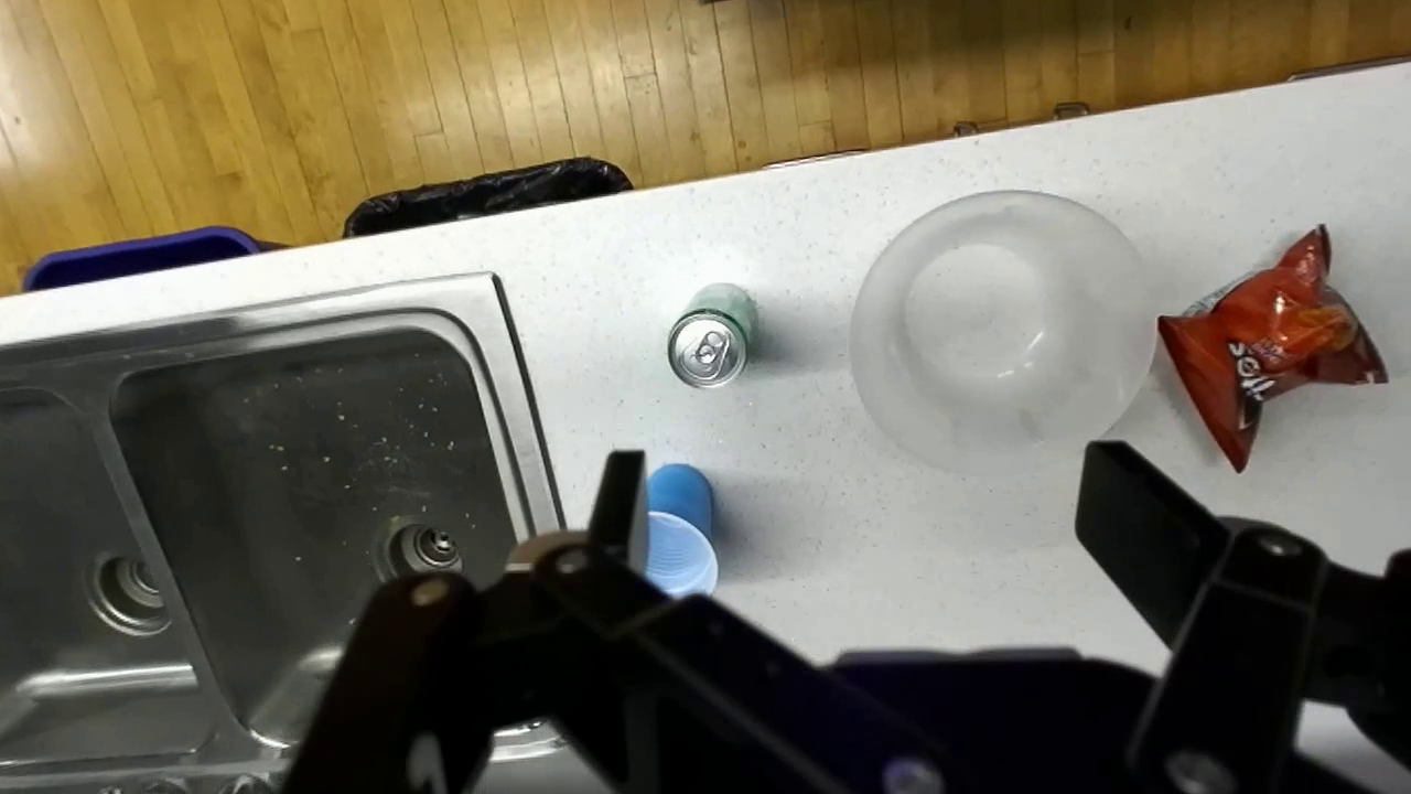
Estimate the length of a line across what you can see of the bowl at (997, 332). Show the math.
Physical size ≈ 23.1 cm
Edges: (853, 373), (1146, 285)
Size in the image = √((1146 - 853)² + (373 - 285)²) = 306 px
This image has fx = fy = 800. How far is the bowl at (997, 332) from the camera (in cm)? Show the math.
Distance = focal length · physical size / size in the image = 800 · 23.1 / 306 = 60.4 cm
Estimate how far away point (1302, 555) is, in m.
0.108
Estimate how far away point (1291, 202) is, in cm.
57.5
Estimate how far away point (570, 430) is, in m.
0.693
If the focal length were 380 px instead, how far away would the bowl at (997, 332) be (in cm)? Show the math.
Distance = focal length · physical size / size in the image = 380 · 23.1 / 306 = 28.7 cm
